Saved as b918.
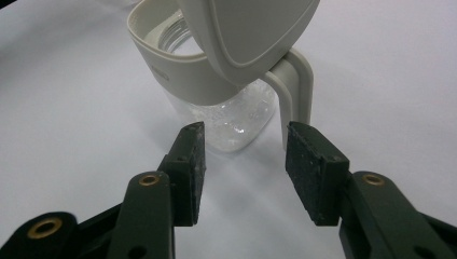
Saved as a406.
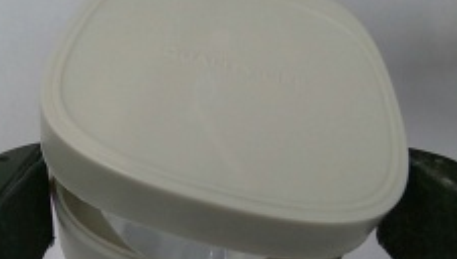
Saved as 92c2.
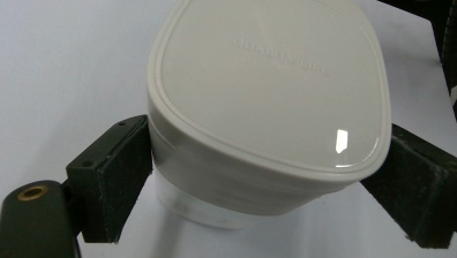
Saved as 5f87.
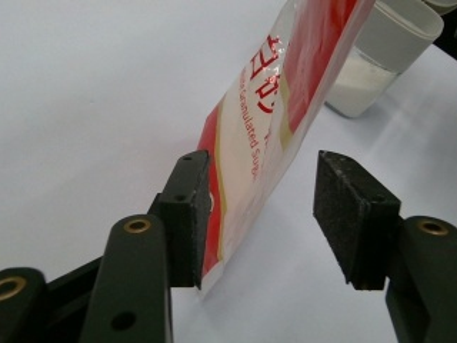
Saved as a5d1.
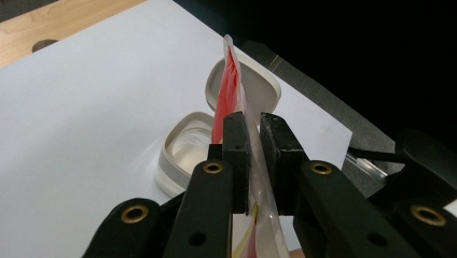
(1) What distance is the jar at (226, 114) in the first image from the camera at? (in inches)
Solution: 8.3 inches
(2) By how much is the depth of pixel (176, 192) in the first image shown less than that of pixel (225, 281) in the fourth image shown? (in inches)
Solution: 5.0 inches
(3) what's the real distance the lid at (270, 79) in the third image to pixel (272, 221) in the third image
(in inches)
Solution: 4.9 inches
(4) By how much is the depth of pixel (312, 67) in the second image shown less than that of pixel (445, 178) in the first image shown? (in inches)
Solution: 2.4 inches
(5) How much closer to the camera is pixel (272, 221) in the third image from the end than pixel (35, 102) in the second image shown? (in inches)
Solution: 2.0 inches
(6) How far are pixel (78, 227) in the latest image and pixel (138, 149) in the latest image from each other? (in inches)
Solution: 4.4 inches
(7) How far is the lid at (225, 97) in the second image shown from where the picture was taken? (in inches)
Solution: 3.3 inches
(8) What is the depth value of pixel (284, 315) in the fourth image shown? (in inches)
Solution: 7.8 inches
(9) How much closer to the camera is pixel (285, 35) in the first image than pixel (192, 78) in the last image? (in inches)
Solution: 12.3 inches
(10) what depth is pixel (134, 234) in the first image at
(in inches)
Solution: 1.9 inches
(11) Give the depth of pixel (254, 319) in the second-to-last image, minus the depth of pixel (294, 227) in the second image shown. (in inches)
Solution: 4.7 inches
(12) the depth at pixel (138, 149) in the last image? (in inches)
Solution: 12.7 inches
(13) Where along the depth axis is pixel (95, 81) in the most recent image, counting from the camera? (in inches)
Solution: 13.8 inches
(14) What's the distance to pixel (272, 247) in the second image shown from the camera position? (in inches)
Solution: 2.9 inches
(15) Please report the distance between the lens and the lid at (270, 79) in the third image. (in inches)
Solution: 2.9 inches
